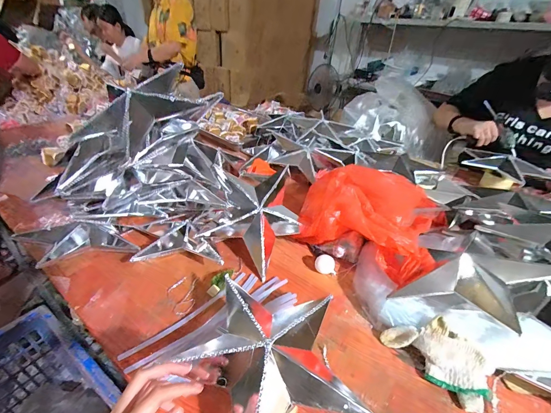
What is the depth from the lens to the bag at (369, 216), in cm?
64.0
